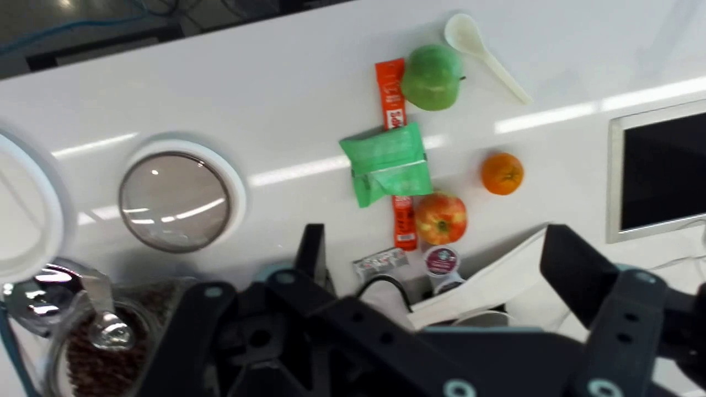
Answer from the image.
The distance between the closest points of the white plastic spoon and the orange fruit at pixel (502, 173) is 7cm.
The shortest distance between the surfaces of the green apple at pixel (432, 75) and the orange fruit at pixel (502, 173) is 11cm.
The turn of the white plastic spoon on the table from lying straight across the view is 40 deg.
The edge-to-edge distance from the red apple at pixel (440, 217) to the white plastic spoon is 13cm.
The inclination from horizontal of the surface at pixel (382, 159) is 13 deg.
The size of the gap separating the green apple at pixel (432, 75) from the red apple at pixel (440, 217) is 11cm.
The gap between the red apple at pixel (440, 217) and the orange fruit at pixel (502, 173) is 4cm.
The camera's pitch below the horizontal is 68 deg.
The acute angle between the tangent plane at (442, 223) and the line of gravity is 84 deg.
